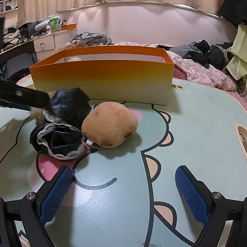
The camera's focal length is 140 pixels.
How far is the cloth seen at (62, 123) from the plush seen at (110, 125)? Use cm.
~4.7 cm

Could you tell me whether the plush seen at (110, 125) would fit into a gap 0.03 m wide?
no

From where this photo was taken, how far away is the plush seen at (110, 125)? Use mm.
~126 mm

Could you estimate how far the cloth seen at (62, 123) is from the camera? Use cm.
~12.3 cm

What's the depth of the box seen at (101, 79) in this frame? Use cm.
~17.8 cm

